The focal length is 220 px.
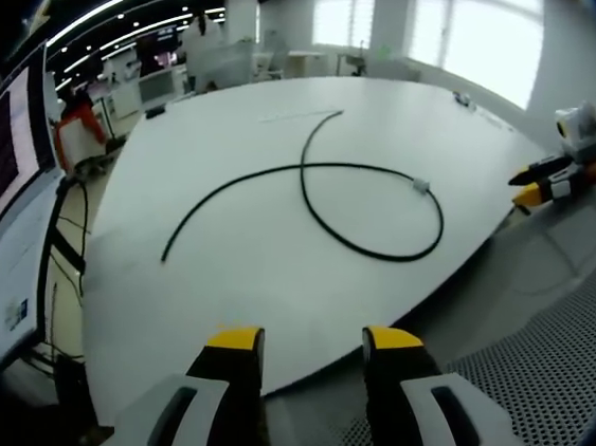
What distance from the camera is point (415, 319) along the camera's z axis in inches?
8.34

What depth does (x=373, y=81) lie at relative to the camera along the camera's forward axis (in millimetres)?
1102

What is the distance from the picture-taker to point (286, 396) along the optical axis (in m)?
0.163

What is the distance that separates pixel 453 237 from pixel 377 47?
2915 mm

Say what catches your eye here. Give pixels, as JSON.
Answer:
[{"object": "grey mesh chair", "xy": [564, 342]}]

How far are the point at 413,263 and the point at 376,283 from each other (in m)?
0.064

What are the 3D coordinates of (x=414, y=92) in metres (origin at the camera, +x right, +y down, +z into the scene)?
(0.674, -0.786, 1.035)

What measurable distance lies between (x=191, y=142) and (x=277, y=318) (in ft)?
1.627

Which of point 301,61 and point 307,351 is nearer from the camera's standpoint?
point 307,351

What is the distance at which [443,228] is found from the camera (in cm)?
29.6

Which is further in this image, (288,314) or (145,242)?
(145,242)

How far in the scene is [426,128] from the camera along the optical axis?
1.974 ft

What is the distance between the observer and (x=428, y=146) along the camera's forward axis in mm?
501

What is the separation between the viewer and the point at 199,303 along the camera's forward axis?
228 mm

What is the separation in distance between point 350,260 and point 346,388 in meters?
0.152

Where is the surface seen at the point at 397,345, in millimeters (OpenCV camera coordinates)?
(43, 54, 81)

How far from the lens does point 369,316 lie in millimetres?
217
